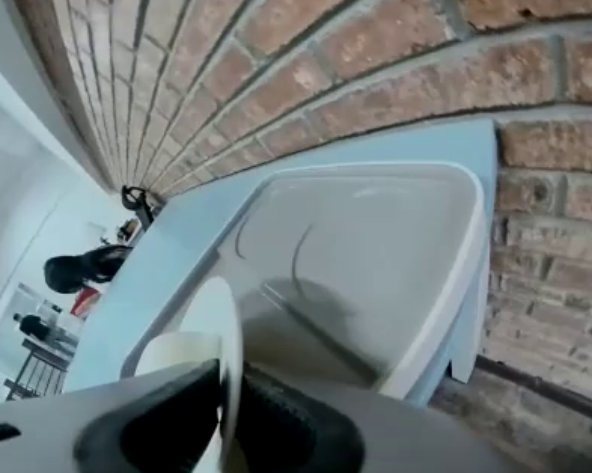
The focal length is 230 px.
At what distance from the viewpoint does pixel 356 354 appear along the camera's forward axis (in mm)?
103

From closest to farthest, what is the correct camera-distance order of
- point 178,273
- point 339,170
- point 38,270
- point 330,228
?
point 330,228
point 339,170
point 178,273
point 38,270

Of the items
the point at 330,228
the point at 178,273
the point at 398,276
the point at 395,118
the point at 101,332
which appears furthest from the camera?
the point at 101,332

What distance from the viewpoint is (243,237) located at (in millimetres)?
237

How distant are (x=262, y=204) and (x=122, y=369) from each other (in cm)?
26.7

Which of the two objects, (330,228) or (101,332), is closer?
(330,228)

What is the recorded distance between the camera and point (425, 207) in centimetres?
12.7

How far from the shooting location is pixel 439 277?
10.2 cm

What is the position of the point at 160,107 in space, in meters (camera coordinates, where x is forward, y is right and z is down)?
(0.391, -0.269, -0.284)

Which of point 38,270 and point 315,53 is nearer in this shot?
point 315,53

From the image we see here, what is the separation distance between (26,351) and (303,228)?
4.77 m

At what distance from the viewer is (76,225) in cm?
258.6

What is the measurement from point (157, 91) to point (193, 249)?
0.32 m

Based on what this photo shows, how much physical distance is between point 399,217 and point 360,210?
3.0 centimetres

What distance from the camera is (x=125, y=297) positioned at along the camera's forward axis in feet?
1.60

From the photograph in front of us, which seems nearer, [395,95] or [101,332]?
[395,95]

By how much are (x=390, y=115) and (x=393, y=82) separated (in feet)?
0.12

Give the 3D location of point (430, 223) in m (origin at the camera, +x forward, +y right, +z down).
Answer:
(0.120, 0.071, -0.007)

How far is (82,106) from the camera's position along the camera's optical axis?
1.801ft

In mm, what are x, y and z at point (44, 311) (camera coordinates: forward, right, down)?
(2239, -4236, 1282)

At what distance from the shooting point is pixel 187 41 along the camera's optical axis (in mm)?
225

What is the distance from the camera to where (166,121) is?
42.8 cm

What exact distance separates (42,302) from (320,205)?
4.84 meters
